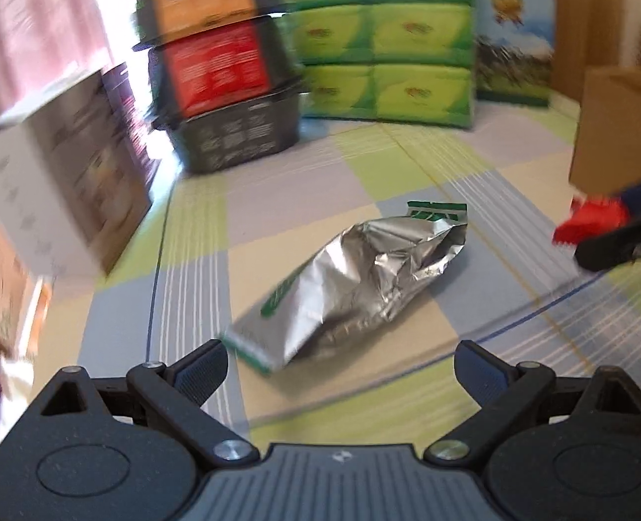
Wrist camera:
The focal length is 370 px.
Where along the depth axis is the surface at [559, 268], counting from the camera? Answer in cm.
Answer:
25.1
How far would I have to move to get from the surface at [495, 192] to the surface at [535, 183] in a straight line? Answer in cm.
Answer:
5.5
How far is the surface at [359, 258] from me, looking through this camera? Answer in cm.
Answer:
24.1
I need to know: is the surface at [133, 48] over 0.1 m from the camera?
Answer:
Yes.
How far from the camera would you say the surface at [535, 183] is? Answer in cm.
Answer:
33.5
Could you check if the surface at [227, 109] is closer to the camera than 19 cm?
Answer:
No.
